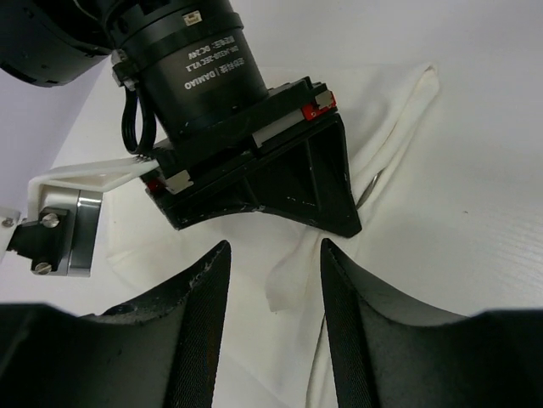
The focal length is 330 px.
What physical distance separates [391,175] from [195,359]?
18.0cm

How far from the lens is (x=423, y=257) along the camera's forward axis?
0.654 feet

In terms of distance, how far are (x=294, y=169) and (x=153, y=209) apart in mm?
207

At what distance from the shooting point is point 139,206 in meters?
0.350

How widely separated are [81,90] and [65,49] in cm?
41.3

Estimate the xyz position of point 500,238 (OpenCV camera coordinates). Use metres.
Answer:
(0.124, 0.018, 0.182)

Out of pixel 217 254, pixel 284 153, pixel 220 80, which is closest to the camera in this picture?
pixel 217 254

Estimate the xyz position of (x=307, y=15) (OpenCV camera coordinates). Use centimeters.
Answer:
(2.9, -17.7, 30.9)

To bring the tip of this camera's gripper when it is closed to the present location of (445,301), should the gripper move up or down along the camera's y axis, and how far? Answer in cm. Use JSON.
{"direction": "down", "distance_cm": 3.6}

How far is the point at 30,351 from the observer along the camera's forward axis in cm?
3.5

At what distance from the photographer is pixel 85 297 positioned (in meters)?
0.354

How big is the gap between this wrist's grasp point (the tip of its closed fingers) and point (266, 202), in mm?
30

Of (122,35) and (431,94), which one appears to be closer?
(122,35)

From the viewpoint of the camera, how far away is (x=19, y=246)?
0.430 feet

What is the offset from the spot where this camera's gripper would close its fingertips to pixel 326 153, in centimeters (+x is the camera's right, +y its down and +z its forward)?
(3.0, -4.8, 3.8)

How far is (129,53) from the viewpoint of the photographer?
0.145m

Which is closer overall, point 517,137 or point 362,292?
point 362,292

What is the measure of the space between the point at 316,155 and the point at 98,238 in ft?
0.972

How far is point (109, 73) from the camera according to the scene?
480 mm

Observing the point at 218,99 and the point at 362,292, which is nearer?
the point at 362,292

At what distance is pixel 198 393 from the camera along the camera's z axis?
3.59 inches

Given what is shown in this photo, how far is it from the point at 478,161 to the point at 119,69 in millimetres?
202

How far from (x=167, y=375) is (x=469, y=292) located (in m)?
0.174

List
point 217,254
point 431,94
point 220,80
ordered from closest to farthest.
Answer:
point 217,254 → point 220,80 → point 431,94

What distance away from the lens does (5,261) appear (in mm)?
476

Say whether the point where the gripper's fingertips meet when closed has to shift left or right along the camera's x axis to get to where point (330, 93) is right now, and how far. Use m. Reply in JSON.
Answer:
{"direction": "right", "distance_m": 0.028}

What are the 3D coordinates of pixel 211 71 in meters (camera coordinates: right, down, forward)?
(-0.028, -0.058, 0.144)
